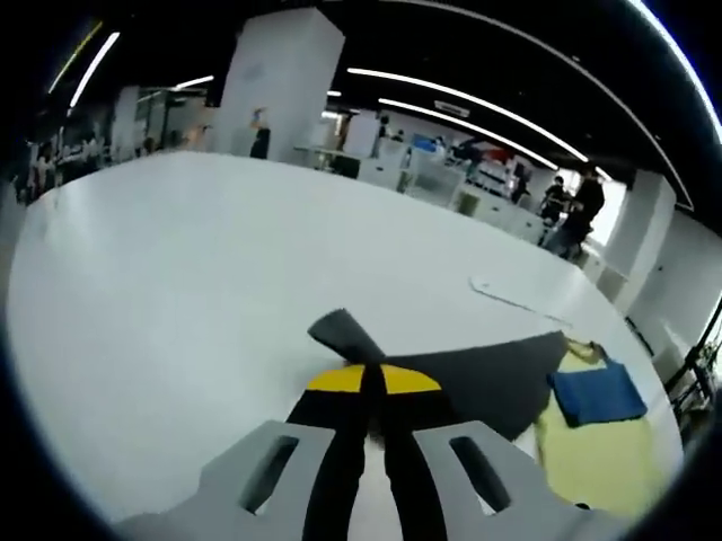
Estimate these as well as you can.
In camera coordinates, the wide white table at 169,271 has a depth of 23 centimetres.
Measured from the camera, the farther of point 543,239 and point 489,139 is point 489,139.
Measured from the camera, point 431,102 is 512 centimetres away.
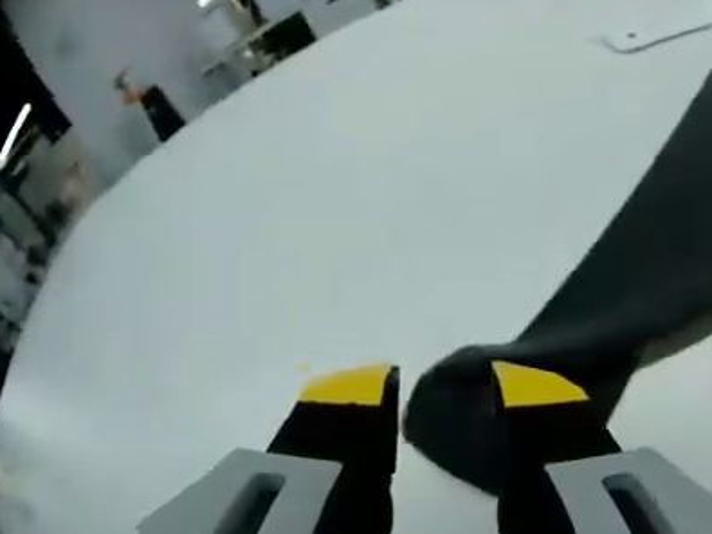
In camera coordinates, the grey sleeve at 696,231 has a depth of 15 centimetres.
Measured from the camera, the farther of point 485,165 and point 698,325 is point 485,165.
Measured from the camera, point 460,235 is 26 centimetres away.
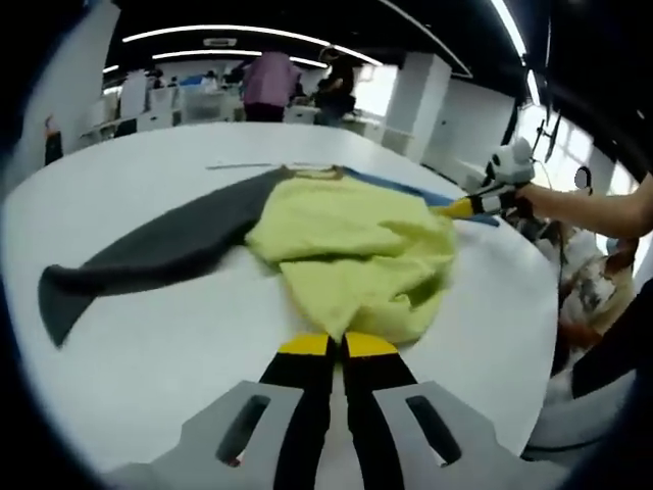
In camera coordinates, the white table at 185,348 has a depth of 11 centimetres.
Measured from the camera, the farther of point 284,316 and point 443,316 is point 443,316.
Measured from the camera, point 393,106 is 385 centimetres away.
